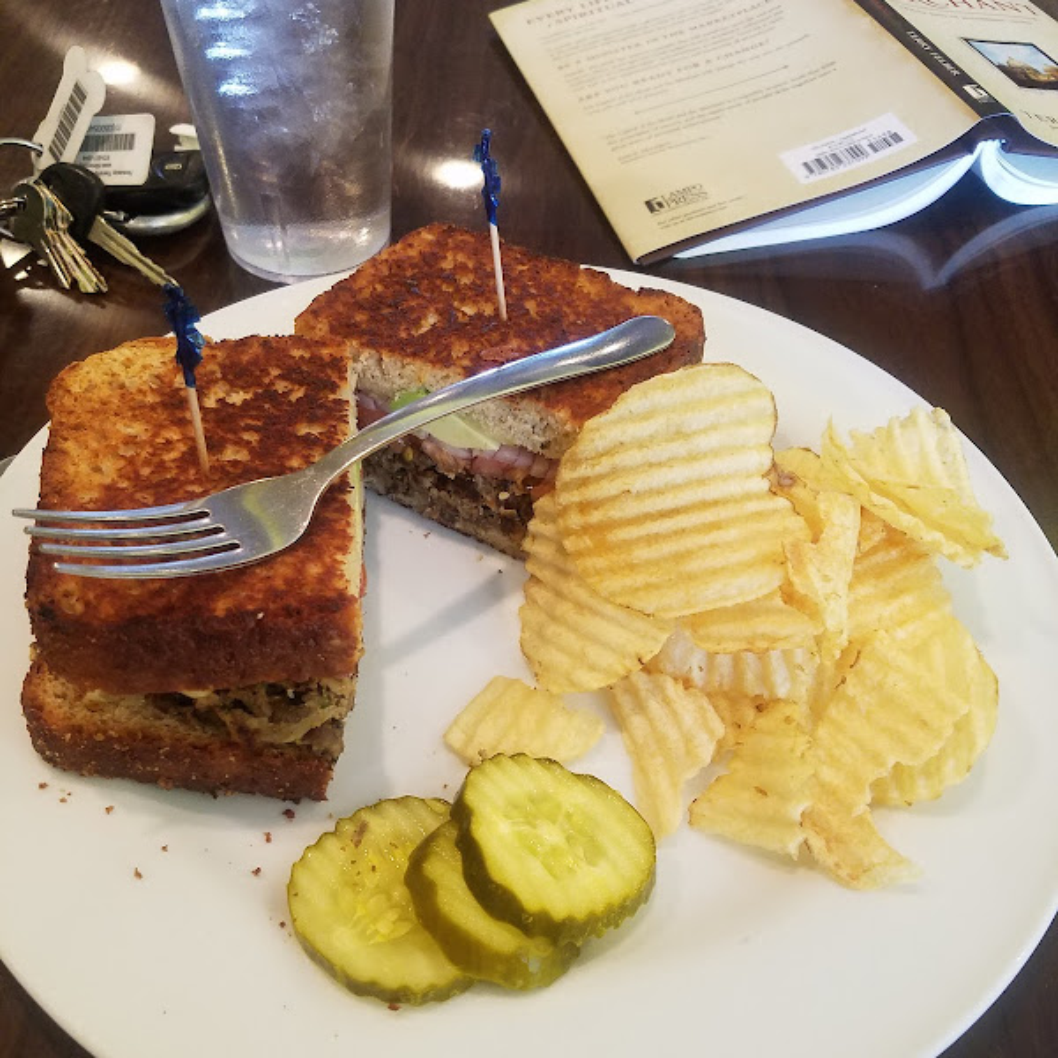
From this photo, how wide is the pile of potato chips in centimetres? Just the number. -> 13.8
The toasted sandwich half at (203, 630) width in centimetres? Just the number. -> 8.7
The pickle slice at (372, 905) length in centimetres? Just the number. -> 4.6
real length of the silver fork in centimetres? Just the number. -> 17.2
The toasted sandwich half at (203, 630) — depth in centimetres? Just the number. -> 38.3
